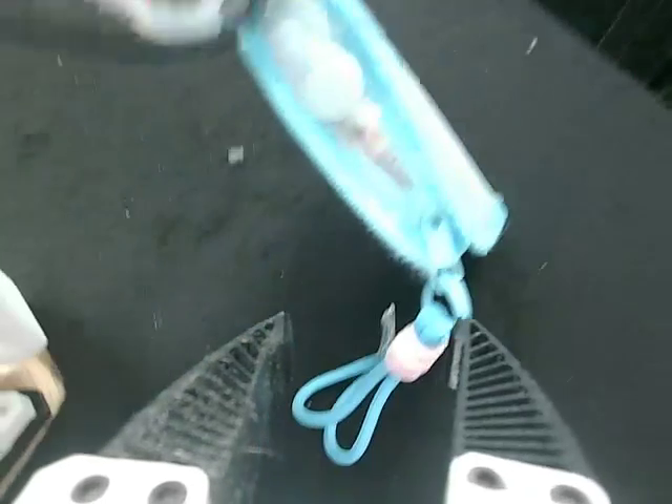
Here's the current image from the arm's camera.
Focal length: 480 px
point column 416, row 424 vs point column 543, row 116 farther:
Point column 543, row 116.
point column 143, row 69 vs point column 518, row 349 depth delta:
0.05m.
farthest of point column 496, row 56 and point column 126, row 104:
Point column 496, row 56.
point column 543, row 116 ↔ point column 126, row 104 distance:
0.29m.
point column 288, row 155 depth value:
0.30m.
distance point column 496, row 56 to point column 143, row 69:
0.26m.
